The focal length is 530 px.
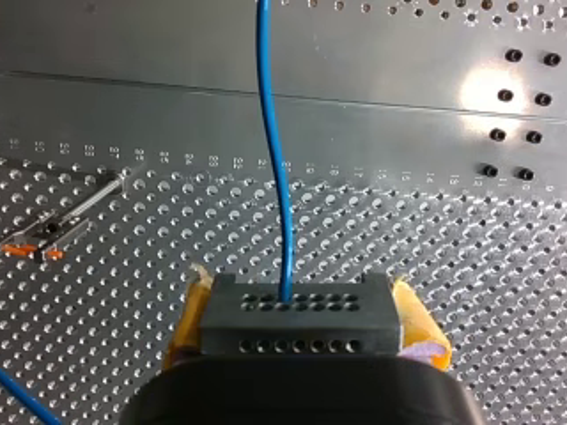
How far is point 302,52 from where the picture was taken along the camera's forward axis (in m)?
0.414

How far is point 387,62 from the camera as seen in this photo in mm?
416

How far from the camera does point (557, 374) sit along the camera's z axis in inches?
19.51

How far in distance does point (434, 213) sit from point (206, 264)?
20.1cm

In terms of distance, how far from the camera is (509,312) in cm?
47.8

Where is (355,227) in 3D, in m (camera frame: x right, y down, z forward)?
(0.062, 0.013, 0.455)

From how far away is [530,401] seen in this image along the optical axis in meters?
0.503

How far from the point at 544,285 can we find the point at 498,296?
0.041 metres

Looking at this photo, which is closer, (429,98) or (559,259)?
(429,98)

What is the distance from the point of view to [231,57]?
416mm

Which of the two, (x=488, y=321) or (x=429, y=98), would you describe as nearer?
(x=429, y=98)

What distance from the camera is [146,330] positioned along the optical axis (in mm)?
484

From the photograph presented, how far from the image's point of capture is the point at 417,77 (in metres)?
0.419

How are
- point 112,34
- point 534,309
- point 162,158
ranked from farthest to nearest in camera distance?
point 534,309 → point 162,158 → point 112,34

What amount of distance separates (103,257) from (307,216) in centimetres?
18.0

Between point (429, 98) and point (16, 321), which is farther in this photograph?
point (16, 321)

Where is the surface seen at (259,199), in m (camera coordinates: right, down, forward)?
(-0.020, -0.011, 0.448)

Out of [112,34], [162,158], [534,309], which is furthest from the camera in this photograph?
[534,309]

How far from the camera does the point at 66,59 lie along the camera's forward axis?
1.368 feet

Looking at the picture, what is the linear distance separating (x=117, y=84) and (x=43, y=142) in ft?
0.257

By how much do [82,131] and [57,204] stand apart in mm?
66

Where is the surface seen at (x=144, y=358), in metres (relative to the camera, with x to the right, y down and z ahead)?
(-0.128, 0.135, 0.492)

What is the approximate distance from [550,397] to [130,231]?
41.9 cm
